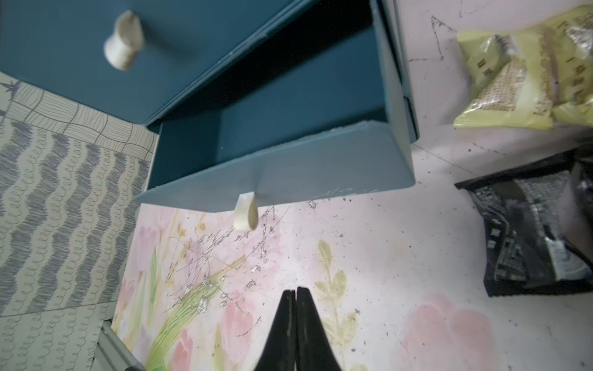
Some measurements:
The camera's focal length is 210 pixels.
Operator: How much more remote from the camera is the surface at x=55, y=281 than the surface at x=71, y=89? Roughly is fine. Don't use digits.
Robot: three hundred thirty millimetres
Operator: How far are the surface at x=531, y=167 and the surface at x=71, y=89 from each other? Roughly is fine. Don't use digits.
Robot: two hundred eighty-three millimetres
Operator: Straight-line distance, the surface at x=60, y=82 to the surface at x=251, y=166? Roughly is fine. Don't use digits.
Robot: one hundred thirty-three millimetres
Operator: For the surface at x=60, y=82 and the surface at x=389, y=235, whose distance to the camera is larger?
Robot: the surface at x=389, y=235
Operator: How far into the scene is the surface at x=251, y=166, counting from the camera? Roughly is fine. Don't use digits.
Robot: ninety-four millimetres
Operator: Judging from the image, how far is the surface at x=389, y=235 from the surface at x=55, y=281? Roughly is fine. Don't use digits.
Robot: six hundred ninety millimetres
